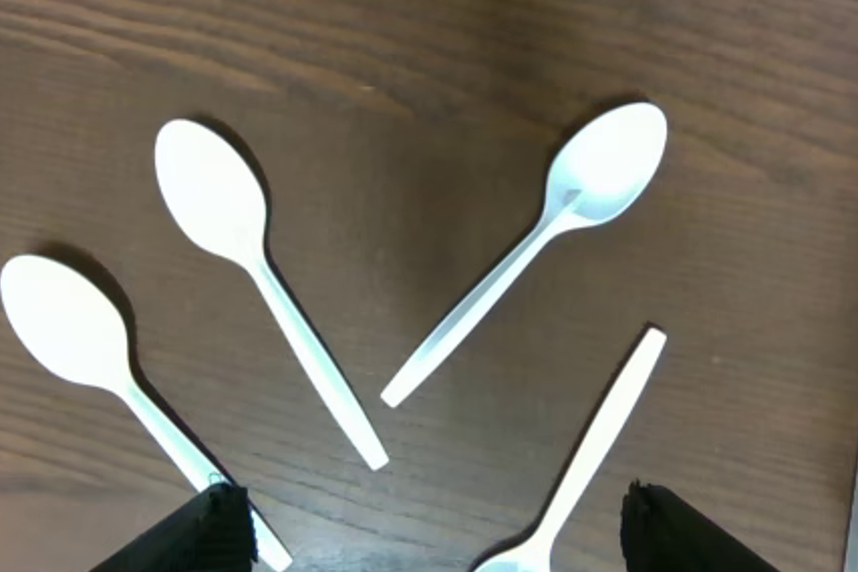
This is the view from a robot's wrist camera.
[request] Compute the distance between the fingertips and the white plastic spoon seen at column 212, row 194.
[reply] ~0.215 m
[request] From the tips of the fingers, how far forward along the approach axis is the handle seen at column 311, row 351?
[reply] ~0.167 m
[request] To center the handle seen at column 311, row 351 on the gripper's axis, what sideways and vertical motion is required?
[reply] 0.050 m left and 0.074 m down
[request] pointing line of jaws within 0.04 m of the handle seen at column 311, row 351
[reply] no
